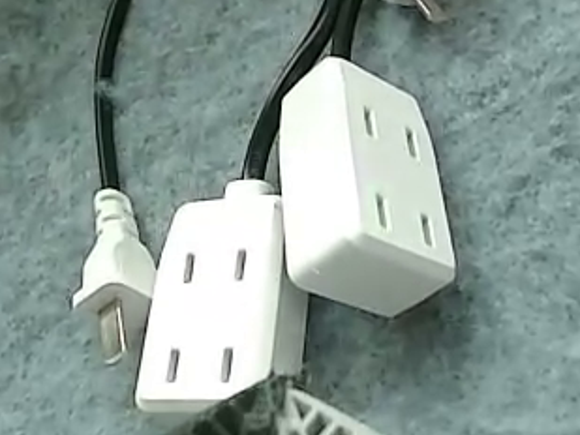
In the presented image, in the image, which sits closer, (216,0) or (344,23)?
(344,23)

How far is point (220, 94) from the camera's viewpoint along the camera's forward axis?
0.733 ft

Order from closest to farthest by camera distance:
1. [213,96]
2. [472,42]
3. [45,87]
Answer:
[472,42] < [213,96] < [45,87]

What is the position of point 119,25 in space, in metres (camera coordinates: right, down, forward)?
(-0.049, -0.055, 0.249)

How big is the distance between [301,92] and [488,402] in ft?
0.244

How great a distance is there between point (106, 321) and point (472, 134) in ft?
0.297

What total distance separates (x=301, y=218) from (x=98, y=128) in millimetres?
91

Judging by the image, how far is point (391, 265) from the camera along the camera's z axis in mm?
156

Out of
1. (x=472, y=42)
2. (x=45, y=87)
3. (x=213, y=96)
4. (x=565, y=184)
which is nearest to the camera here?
(x=565, y=184)

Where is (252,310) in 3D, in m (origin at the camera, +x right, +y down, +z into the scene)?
(-0.008, 0.019, 0.168)

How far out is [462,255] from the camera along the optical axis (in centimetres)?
17.6

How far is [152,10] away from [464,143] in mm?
108

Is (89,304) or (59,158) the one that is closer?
(89,304)

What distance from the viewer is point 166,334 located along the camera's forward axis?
17.3 cm

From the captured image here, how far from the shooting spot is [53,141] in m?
0.242

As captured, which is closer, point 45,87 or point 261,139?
point 261,139

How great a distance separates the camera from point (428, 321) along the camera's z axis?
173 mm

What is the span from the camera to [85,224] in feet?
0.734

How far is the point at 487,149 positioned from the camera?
0.607 ft

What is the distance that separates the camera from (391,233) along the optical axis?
0.155 m

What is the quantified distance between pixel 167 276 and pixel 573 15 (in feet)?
0.350

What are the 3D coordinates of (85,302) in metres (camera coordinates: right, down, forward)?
(-0.045, 0.019, 0.185)

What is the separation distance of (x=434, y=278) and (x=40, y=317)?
0.352ft
